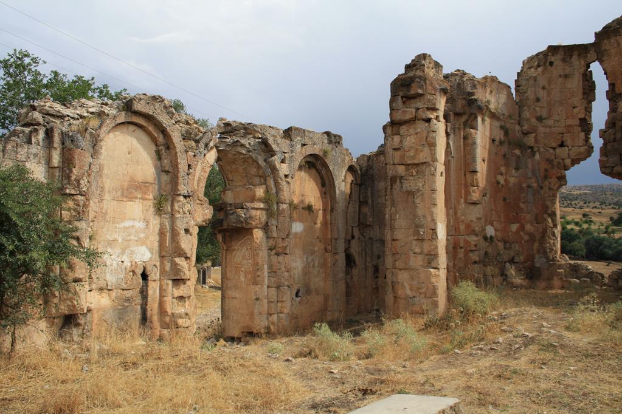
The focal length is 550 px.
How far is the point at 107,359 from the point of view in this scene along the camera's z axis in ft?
25.8

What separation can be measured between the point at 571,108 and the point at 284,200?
8.20 metres

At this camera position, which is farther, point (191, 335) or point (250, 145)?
point (250, 145)

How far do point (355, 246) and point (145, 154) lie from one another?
268 inches

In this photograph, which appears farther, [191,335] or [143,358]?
[191,335]

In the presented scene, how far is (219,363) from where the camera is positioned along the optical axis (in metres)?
7.81

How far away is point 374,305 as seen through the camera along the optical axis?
51.1 ft

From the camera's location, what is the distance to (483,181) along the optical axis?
43.6 feet

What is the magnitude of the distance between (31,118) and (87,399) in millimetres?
4495

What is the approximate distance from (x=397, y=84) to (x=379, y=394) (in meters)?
6.60

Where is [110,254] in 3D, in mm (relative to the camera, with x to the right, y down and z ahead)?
(-3354, 798, 9227)

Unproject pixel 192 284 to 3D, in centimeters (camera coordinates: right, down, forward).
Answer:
(-223, 146, 1036)

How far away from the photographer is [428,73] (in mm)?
11070

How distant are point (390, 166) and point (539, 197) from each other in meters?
5.84

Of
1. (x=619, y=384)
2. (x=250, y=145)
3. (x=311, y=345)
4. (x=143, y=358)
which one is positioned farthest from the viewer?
(x=250, y=145)

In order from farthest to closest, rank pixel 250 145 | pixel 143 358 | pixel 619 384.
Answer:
pixel 250 145, pixel 143 358, pixel 619 384

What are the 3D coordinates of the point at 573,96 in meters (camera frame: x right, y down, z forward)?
(6.95, -2.93, 14.63)

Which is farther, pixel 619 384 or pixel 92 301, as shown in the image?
pixel 92 301

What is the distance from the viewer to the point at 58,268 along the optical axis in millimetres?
8250

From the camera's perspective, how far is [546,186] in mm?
14805

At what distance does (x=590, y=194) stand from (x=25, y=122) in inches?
1938

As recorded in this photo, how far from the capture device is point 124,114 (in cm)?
950

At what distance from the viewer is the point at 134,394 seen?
631 centimetres
